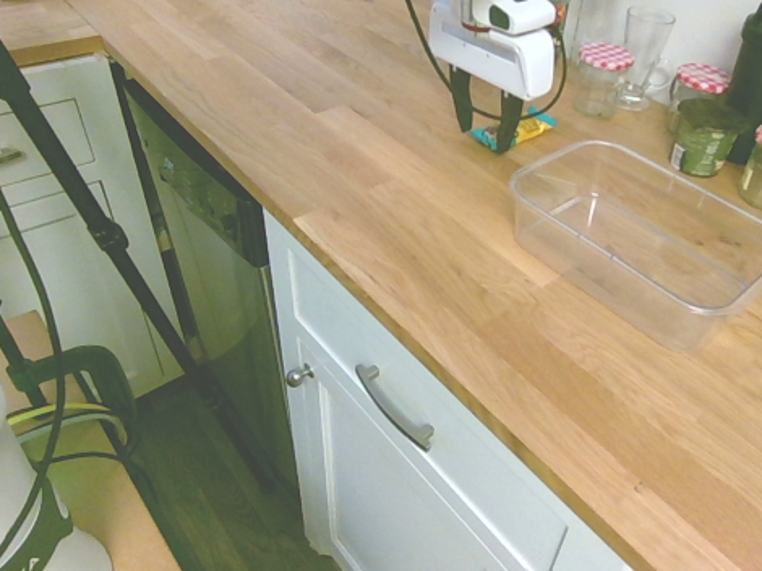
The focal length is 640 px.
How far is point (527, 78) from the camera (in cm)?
72.2
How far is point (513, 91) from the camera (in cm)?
75.7
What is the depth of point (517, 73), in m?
0.736
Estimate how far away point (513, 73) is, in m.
0.743
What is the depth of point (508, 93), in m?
0.775
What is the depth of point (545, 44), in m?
0.719
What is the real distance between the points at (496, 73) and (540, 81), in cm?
6.2
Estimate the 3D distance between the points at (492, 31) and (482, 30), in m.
0.023
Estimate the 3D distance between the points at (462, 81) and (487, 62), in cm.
8.0
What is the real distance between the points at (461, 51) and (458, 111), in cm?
9.4
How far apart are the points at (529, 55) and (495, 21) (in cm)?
5.4
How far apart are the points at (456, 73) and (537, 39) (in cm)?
16.0
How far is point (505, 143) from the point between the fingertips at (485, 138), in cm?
5.4
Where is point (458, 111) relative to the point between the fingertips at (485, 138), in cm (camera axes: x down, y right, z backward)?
-3.9, -3.7, -0.8
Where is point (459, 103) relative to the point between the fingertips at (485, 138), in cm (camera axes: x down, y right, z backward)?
-4.8, -3.5, 0.3
